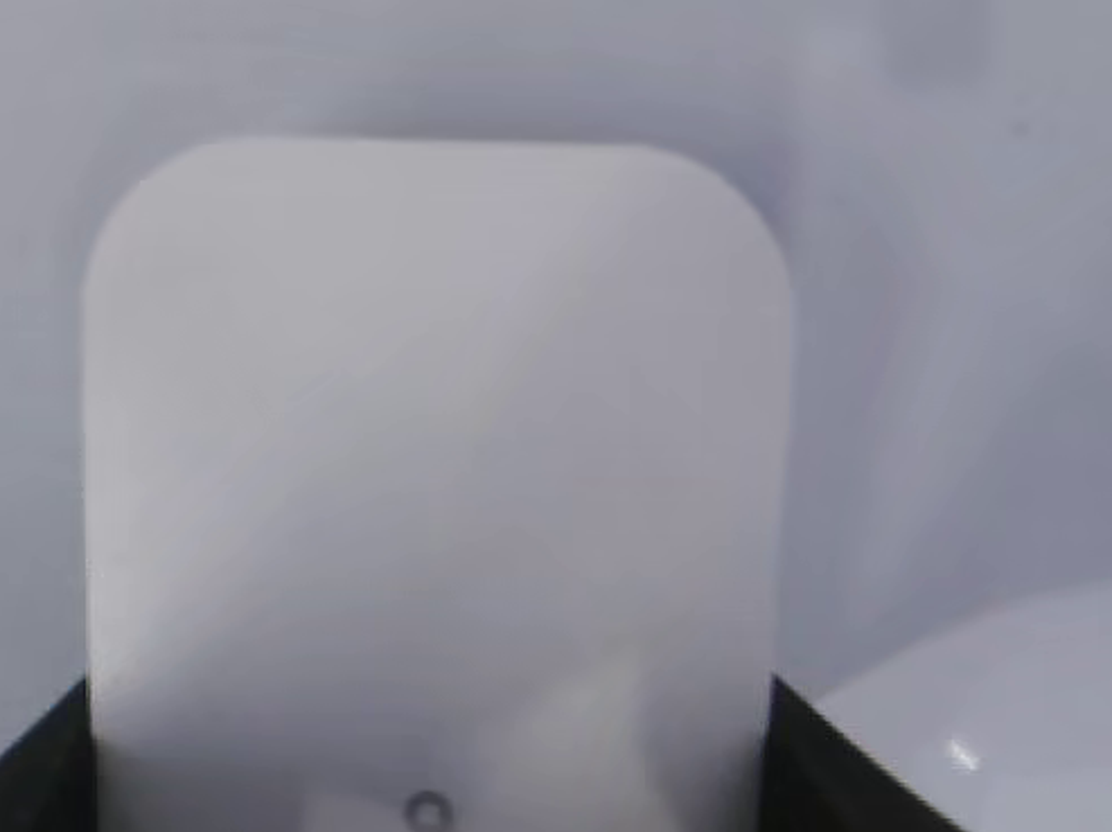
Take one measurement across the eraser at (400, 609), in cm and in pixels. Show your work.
Real size ≈ 6.5 cm
Edge pixels: (86, 609), (774, 609)
Size in pixels = 774 − 86 = 688 px
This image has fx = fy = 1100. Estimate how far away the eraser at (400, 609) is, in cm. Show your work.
Distance from the camera = focal length × real size ÷ size in pixels = 1100 × 6.5 ÷ 688 = 10.4 cm
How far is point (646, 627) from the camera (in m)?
0.10
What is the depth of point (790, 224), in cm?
12.8
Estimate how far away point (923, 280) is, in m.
0.13
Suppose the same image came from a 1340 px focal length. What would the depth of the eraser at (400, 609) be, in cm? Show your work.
Distance from the camera = focal length × real size ÷ size in pixels = 1340 × 6.5 ÷ 688 = 12.7 cm
